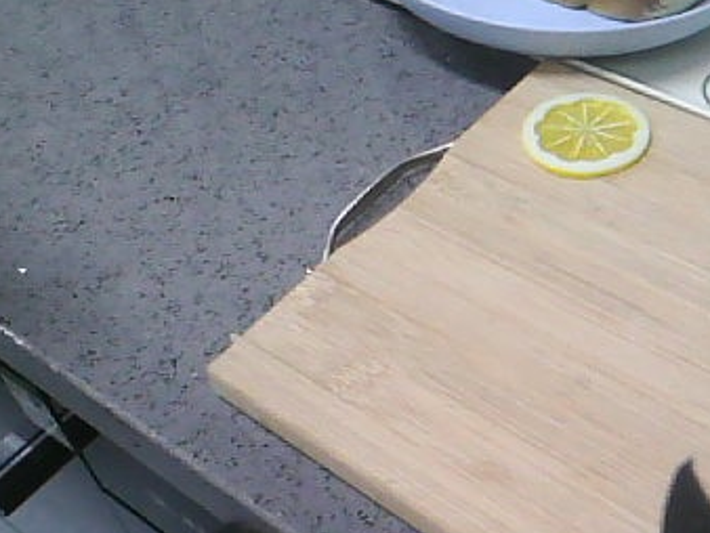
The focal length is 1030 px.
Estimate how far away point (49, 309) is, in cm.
45.3
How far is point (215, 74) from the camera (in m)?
0.556
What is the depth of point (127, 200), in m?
0.496
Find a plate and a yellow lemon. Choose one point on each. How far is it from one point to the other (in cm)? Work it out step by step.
Plate: pixel (555, 32), depth ~ 48.9 cm
Yellow lemon: pixel (578, 133), depth ~ 47.3 cm
Offset across the image ~ 5.1 cm
Depth offset = 48.9 - 47.3 = 1.6 cm
Straight-line distance = sqrt(offset across the image**2 + depth offset**2) = sqrt(5.1**2 + 1.6**2) = 5.3 cm
